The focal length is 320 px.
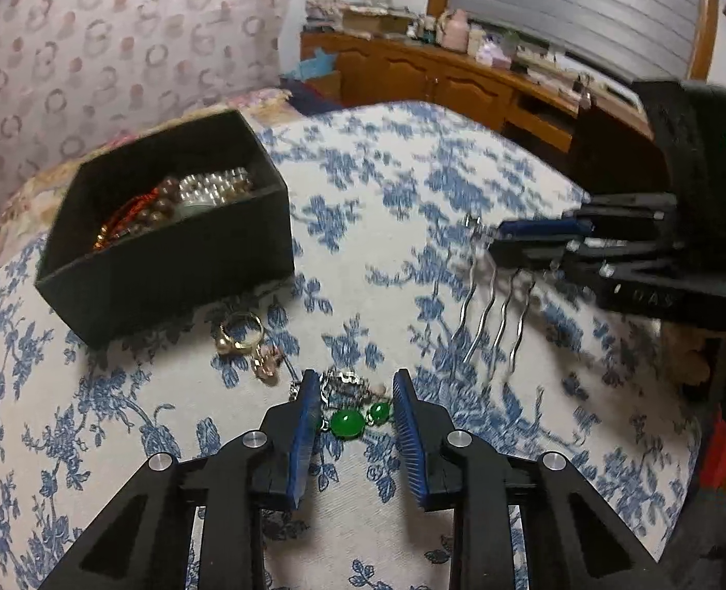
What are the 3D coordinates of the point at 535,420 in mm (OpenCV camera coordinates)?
(84, 60, 129)

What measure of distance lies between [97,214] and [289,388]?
0.193 meters

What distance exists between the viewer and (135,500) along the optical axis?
1.82 inches

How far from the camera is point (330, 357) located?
0.467 ft

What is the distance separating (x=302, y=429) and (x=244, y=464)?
0.022 meters

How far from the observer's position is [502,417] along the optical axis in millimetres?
130

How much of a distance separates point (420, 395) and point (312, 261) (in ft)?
0.307

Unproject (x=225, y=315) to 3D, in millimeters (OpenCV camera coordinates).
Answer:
(-70, 10, 151)

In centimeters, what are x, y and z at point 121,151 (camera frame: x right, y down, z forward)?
(-16.9, -10.2, 15.9)

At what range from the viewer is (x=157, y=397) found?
119 millimetres

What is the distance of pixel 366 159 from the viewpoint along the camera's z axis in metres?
0.257

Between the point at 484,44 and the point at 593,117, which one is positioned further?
the point at 484,44

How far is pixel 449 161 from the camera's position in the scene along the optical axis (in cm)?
27.2

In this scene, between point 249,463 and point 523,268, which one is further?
point 523,268

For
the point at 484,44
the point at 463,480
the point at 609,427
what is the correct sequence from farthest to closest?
1. the point at 484,44
2. the point at 609,427
3. the point at 463,480

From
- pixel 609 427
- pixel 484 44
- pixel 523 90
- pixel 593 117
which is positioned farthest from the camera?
pixel 484 44

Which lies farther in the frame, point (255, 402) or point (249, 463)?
point (255, 402)

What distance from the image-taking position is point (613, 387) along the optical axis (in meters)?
0.141

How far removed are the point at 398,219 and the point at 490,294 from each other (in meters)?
0.078

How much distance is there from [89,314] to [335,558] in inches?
6.00

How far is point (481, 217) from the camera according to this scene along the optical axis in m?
0.220

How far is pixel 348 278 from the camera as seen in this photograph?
0.172 m

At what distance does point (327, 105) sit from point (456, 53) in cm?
77.8
